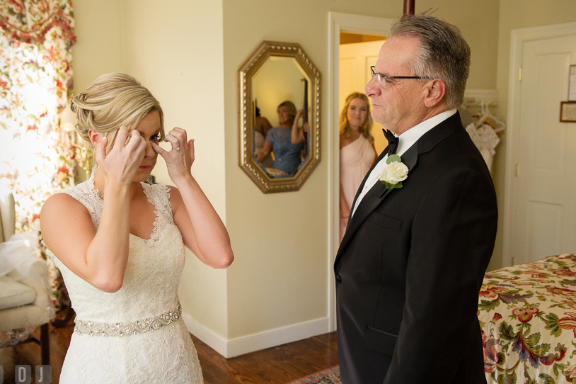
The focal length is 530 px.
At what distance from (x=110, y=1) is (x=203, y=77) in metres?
1.66

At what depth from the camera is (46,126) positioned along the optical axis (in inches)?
166

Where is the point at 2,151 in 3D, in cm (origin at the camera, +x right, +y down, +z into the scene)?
(-223, -32, 409)

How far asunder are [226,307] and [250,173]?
0.88 metres

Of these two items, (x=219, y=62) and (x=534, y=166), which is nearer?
(x=219, y=62)

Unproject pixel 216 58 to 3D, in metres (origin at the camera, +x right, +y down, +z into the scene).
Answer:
(-0.45, -0.84, 3.33)

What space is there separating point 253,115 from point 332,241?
1082 millimetres

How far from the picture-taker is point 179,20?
3.73 m

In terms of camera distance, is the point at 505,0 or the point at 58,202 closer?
the point at 58,202

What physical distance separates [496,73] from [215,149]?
109 inches

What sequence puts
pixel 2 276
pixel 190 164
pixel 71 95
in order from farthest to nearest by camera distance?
pixel 71 95 → pixel 2 276 → pixel 190 164

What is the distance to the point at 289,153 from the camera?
11.8ft

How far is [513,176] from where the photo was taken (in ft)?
15.4

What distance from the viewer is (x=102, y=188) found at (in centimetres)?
148

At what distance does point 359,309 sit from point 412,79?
0.62 meters

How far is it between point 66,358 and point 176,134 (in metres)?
0.69

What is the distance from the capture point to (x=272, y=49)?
11.2 feet

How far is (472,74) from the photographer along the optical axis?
4.54 metres

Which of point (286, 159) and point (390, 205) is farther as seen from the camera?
point (286, 159)

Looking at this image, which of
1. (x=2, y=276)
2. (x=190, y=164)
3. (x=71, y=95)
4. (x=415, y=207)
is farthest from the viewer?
(x=71, y=95)

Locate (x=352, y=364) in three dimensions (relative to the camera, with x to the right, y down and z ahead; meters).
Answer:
(0.18, 0.48, 1.50)

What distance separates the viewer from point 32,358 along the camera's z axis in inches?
135

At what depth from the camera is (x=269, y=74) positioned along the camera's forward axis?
3.46 m
